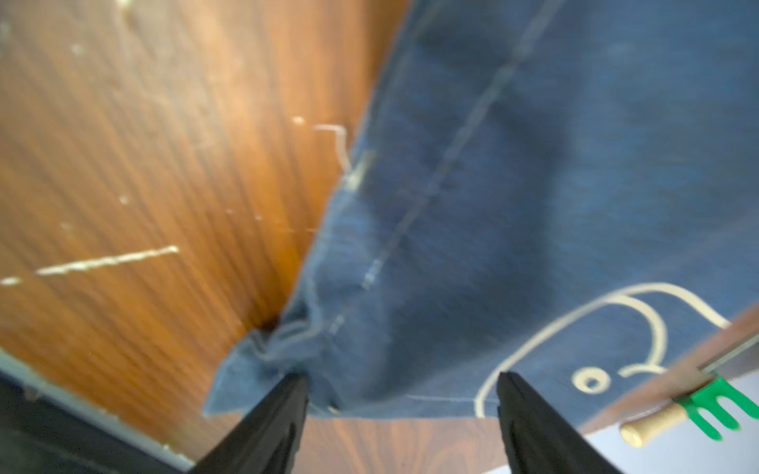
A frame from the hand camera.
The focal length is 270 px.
| the pale wooden handle at pixel 644,428 vertical offset from gripper line, end-effector frame | Down by 23 centimetres. |
| the pale wooden handle at pixel 644,428 offset left or right of the gripper | Right by 29 centimetres. |
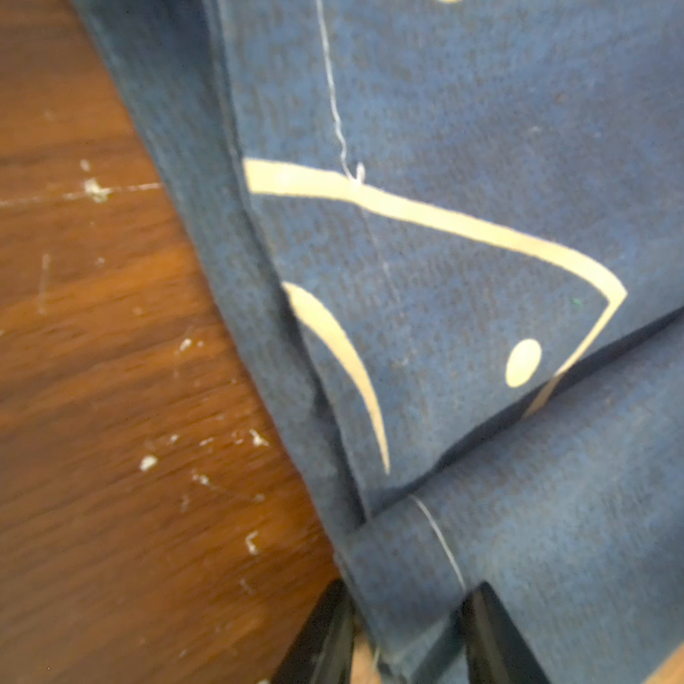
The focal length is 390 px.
| the cloth at pixel 484,189 vertical offset from gripper line, end-effector frame | Up by 8 centimetres. |
| the cloth at pixel 484,189 offset left or right of the gripper | Right by 2 centimetres. |
